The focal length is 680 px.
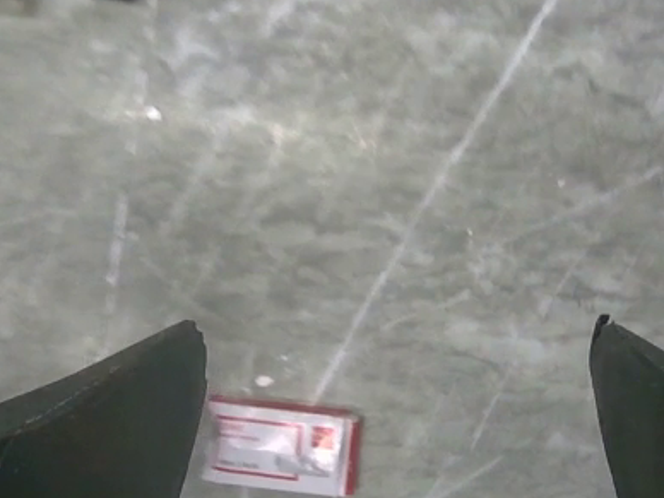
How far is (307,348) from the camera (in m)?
0.331

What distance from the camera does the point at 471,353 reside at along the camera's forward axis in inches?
12.37

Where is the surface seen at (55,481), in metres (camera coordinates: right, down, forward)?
(-0.037, 0.031, 0.095)

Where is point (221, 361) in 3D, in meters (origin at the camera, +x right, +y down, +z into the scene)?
(-0.053, 0.056, 0.341)

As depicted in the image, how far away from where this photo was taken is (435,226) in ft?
1.041

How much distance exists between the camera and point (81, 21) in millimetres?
355

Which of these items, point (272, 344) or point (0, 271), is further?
point (0, 271)

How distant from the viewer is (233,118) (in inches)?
13.32

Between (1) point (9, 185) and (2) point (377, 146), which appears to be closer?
(2) point (377, 146)

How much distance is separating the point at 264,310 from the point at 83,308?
9.4 centimetres

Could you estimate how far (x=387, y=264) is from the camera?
0.322m

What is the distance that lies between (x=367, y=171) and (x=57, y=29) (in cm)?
17.4

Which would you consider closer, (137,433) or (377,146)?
(137,433)

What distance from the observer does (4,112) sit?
1.196 feet

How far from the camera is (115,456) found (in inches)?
4.39

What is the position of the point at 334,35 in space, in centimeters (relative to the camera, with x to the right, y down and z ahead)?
(0.2, -10.3, 32.7)

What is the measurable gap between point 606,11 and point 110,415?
0.930 ft

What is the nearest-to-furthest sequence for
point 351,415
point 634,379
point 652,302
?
point 634,379 → point 652,302 → point 351,415

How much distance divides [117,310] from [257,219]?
86mm

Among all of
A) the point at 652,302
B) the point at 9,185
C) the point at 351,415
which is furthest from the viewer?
the point at 9,185

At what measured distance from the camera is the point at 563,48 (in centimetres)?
30.3

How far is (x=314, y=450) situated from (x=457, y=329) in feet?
0.291

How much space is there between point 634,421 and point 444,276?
0.665 ft
